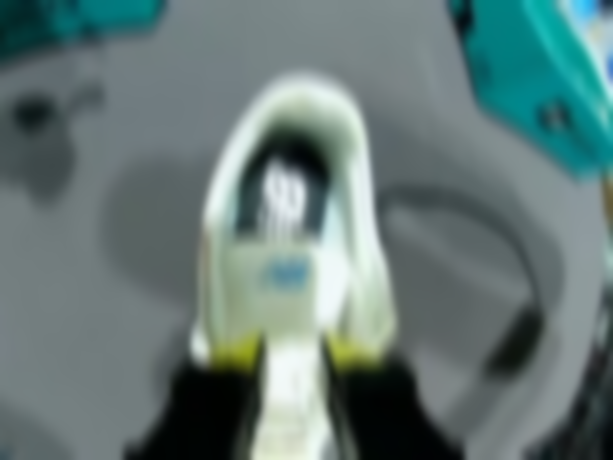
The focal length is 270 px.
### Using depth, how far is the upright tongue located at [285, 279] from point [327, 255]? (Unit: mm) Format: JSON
{"estimate_mm": 24}

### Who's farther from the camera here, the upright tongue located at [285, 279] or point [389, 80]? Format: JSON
{"estimate": "point [389, 80]"}

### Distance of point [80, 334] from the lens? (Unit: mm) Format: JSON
{"estimate_mm": 170}

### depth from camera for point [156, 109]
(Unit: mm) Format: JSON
{"estimate_mm": 201}

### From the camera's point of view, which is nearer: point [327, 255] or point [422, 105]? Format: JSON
{"estimate": "point [327, 255]"}

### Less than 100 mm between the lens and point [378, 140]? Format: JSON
{"estimate": false}

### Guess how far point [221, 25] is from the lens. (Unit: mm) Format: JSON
{"estimate_mm": 218}

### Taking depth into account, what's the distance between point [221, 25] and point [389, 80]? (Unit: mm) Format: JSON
{"estimate_mm": 187}

